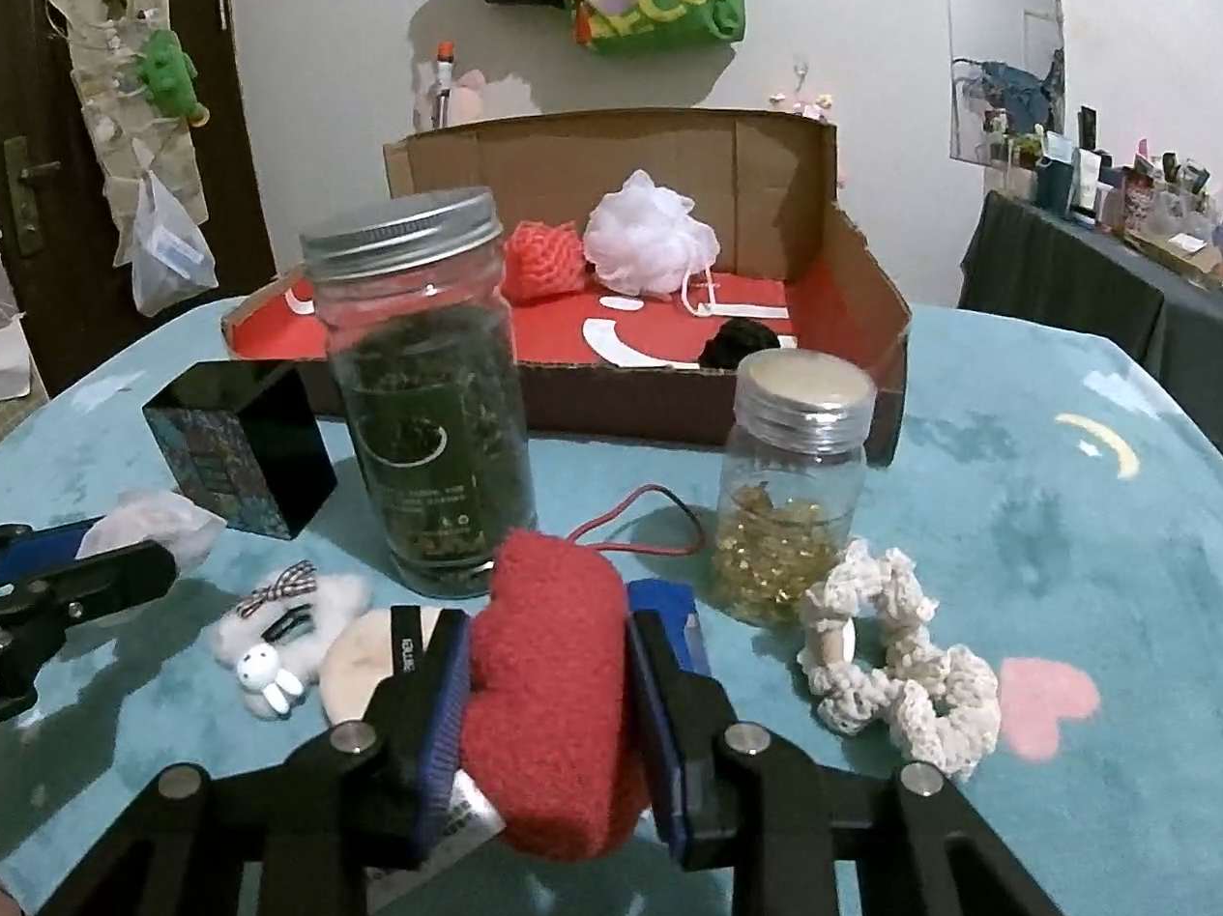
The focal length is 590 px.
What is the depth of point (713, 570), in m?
0.191
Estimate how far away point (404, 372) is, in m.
0.154
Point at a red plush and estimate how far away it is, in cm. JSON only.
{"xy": [547, 746], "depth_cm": 9.2}
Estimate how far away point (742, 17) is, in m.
0.816
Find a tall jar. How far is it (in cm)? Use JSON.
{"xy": [408, 275], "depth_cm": 13.9}
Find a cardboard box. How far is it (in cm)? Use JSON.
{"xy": [757, 175], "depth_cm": 39.5}
